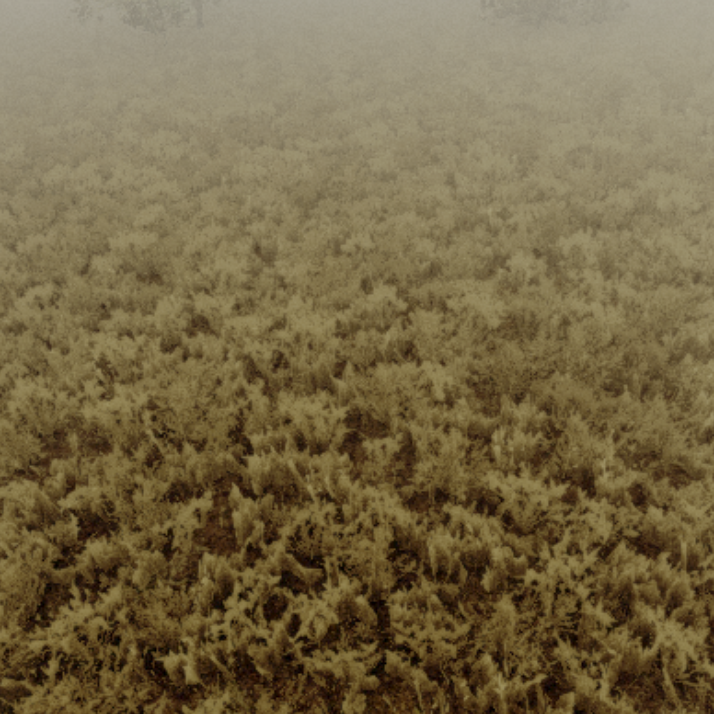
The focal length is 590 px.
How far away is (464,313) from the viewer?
644 centimetres

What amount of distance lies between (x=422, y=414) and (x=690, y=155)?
7.71 meters

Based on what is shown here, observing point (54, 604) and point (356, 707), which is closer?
point (356, 707)

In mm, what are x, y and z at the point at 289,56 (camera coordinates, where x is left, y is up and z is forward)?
(2224, 9941, 18145)

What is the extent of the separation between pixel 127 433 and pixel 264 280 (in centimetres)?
277

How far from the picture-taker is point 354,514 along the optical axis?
5013 mm

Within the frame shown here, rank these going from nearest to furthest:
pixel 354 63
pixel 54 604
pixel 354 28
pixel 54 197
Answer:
pixel 54 604
pixel 54 197
pixel 354 63
pixel 354 28

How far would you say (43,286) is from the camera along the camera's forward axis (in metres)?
7.78

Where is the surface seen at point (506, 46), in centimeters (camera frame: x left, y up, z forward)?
(-465, 967, 1746)

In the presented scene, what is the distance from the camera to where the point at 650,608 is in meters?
4.54

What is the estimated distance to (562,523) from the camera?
15.9ft

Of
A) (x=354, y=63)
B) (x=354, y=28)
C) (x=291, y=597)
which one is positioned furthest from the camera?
(x=354, y=28)

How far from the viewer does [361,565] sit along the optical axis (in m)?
4.60

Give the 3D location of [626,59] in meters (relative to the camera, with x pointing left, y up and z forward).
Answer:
(-7.30, 8.11, 15.49)

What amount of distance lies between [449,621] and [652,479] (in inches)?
89.2

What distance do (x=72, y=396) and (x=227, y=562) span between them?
2.83 metres

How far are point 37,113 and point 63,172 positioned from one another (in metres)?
4.89

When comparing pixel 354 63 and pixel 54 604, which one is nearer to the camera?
pixel 54 604

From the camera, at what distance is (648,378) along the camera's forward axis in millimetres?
6038

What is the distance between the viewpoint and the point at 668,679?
403 centimetres

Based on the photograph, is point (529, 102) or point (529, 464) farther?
point (529, 102)

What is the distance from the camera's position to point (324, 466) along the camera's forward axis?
521cm
